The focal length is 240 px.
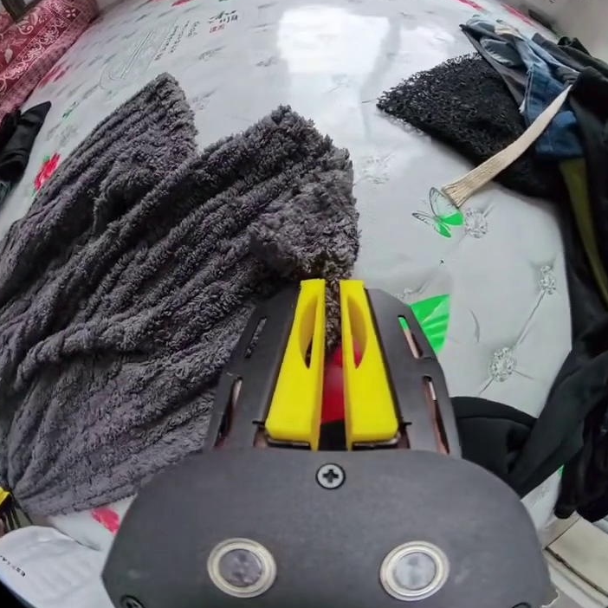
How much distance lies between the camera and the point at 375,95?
0.718 feet

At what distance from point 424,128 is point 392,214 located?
12.5 cm

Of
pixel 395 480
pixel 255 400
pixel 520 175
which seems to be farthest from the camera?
pixel 520 175

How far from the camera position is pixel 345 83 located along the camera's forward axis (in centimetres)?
22.3

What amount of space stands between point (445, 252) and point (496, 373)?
130 millimetres

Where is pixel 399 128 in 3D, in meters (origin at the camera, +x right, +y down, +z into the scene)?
(0.104, -0.194, 0.213)

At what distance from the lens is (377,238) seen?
0.204m

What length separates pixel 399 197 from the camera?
0.207 meters

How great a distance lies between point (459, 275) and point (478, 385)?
0.349 ft

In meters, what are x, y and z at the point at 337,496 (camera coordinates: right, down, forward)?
(0.006, 0.041, 0.043)

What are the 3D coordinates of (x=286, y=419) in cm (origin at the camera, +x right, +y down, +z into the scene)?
(-0.5, 3.3, 6.5)

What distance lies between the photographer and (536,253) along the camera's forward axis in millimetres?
193

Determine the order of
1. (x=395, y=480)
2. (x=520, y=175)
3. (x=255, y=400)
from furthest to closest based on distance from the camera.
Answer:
(x=520, y=175)
(x=255, y=400)
(x=395, y=480)

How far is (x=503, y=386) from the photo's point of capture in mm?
183

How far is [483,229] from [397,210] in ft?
0.319

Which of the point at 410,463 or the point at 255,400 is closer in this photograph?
the point at 410,463

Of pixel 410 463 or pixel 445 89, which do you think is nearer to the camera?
pixel 410 463

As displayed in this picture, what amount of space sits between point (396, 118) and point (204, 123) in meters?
0.225

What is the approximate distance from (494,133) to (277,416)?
0.348 metres

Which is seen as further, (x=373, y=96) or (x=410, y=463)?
(x=373, y=96)

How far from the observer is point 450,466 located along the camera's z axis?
0.043 meters

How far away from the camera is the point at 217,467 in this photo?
0.049 meters

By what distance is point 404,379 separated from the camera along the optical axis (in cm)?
7.0
